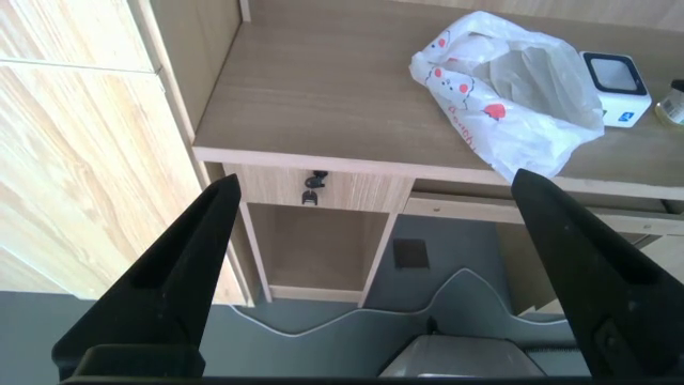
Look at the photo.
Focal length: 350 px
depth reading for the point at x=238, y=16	0.653 m
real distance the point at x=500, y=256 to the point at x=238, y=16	1.062 m
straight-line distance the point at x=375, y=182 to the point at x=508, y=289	0.827 m
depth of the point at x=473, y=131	0.485 m
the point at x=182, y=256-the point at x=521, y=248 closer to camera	the point at x=182, y=256
